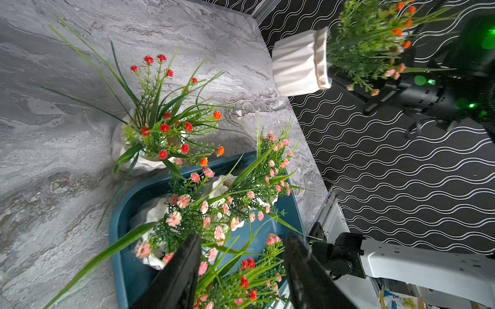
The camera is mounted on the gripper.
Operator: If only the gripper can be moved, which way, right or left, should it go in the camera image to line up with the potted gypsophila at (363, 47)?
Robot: right
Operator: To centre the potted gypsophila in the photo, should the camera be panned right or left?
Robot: right
